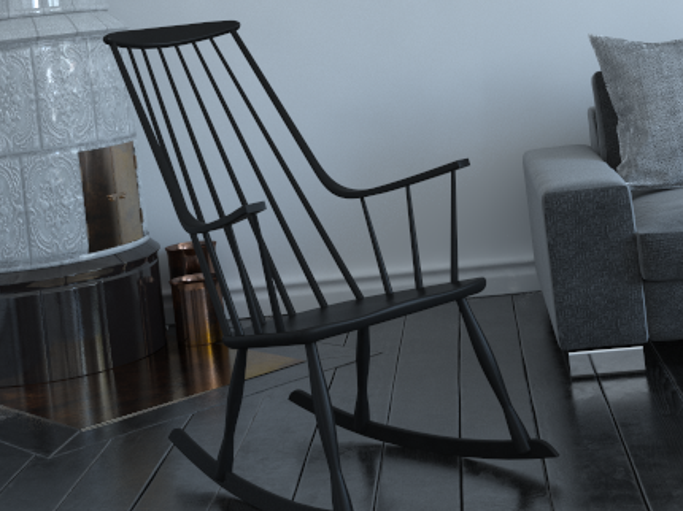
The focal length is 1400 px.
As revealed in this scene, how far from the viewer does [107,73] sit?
14.2 feet

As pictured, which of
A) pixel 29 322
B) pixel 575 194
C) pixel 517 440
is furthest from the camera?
pixel 29 322

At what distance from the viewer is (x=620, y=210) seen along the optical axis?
357 cm

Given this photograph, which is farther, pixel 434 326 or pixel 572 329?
pixel 434 326

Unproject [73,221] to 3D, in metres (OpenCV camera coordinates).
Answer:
(-0.81, -0.10, 4.25)

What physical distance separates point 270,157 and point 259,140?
0.23 ft

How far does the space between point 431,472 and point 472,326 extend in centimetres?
32

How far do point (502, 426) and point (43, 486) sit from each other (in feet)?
3.45

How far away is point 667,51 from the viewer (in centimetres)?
408

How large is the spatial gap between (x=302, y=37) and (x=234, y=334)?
1.91 metres

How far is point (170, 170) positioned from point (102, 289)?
1243 mm

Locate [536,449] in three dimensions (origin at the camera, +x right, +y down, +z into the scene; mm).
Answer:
(398, 389, 3008)

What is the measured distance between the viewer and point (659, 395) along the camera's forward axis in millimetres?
3448

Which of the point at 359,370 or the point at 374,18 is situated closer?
the point at 359,370

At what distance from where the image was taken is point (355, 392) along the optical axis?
3.78 metres

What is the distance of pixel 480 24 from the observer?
466 centimetres

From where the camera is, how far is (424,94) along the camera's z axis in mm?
4711

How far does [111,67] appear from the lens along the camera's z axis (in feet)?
14.2

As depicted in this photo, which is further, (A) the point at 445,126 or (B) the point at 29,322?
(A) the point at 445,126

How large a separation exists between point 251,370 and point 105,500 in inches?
40.8

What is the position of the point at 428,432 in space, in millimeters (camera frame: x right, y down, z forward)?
(198, 399, 3369)

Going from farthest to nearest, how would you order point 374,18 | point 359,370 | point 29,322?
point 374,18
point 29,322
point 359,370

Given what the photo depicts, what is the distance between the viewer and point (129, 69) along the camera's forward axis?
450cm
